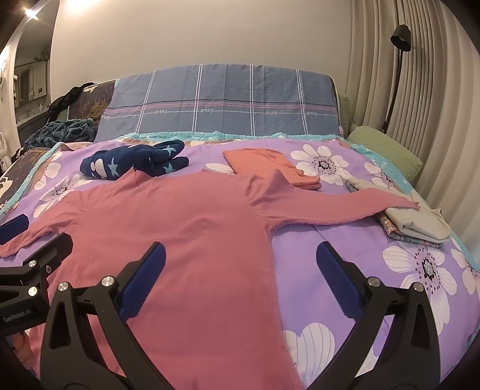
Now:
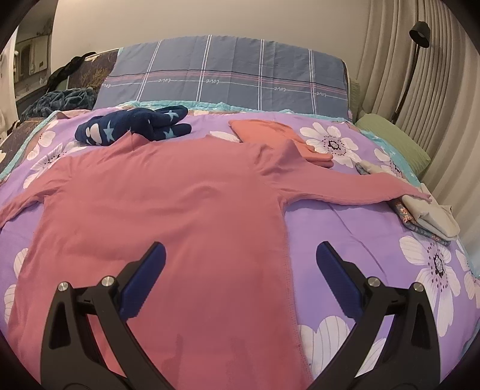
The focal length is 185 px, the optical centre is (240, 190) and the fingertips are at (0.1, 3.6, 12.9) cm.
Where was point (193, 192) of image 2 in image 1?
[192, 224]
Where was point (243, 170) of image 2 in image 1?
[236, 201]
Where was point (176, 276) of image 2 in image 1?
[179, 295]
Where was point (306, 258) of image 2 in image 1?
[292, 275]
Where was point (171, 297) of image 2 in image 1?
[175, 311]
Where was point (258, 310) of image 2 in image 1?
[249, 320]
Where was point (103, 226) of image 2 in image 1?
[117, 255]
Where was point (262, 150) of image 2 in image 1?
[252, 182]
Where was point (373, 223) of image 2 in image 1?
[356, 239]
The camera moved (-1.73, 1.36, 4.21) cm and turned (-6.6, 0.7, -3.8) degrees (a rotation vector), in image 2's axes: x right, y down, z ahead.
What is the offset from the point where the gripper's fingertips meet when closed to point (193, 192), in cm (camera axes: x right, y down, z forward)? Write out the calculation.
Same point in image 1: (192, 224)
Lens distortion: small
Corrected for the turn = (192, 224) rotated by (6.6, -0.7, 3.8) degrees = (189, 199)
Disparity in y = 199 - 192 = 7 px, too small to triangulate
Estimated depth ≈ 25.9 cm
Right of the camera ≈ -6.8 cm
Down from the camera ≈ 0.3 cm
Offset = (right, down, depth) - fingertips = (-6.8, 0.3, 25.9) - (0.1, 3.6, 12.9) = (-6.9, -3.3, 13.0) cm
Between the fingers? no
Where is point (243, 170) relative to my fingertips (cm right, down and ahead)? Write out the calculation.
Same point in image 1: (236, 201)
Lens distortion: small
Corrected for the turn = (236, 201) rotated by (6.6, -0.7, 3.8) degrees = (234, 179)
Disparity in x = 234 - 243 = -9 px, too small to triangulate
Estimated depth ≈ 29.6 cm
Right of the camera = (x - centre x) · depth / focal length = (243 - 240) · 29.6 / 185 = 0.5 cm
Down from the camera = (y - centre y) · depth / focal length = (170 - 190) · 29.6 / 185 = -3.2 cm
Offset = (right, down, depth) - fingertips = (0.5, -3.2, 29.6) - (0.1, 3.6, 12.9) = (0.4, -6.8, 16.7) cm
Between the fingers? no
